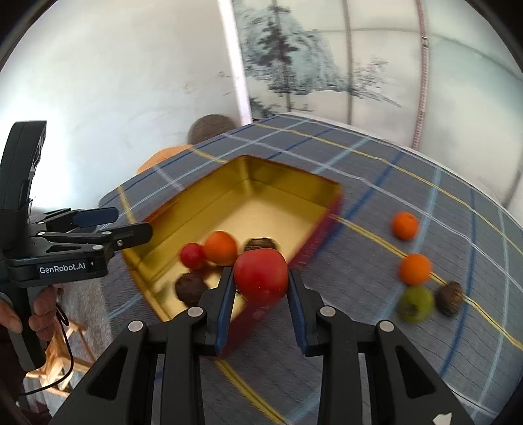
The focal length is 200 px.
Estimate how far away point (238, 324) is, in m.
0.14
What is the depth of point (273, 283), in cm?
9.8
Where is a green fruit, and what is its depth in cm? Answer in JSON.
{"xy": [416, 302], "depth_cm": 12.7}
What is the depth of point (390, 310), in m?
0.15
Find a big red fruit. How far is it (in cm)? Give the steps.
Location: (261, 275)
Edge pixels: (257, 248), (266, 306)
Apparent size = √((266 - 257)² + (306 - 248)²) = 59 px
True size ≈ 3.2 cm
Depth = focal length × true size / apparent size = 200 × 3.2 / 59 = 10.8 cm
